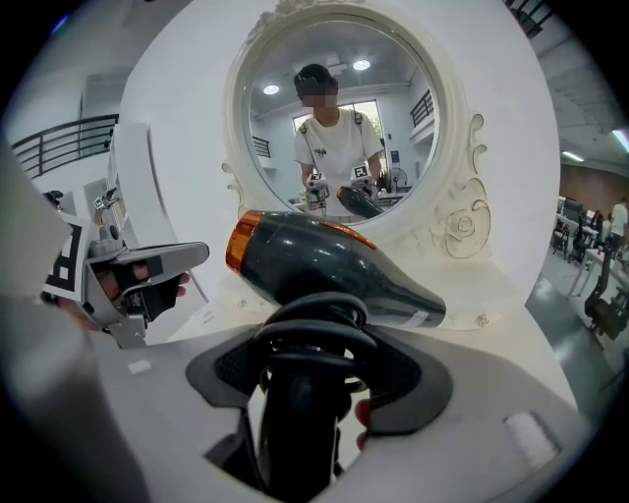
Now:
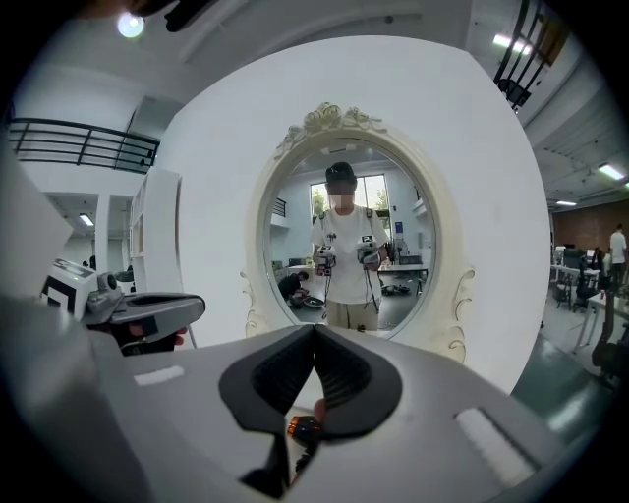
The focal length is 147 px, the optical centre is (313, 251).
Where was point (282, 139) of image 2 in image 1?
[254, 26]
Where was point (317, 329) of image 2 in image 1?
on the gripper
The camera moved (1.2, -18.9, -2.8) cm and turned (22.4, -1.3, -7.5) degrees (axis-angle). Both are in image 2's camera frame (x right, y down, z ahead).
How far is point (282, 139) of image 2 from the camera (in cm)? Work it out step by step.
Match in image 1: (254, 26)
Lens distortion: too large to triangulate
Estimated depth ≈ 37.1 cm
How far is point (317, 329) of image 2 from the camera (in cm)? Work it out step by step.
Match in image 1: it moves with the camera, so can't triangulate
Estimated depth ≈ 10.0 cm
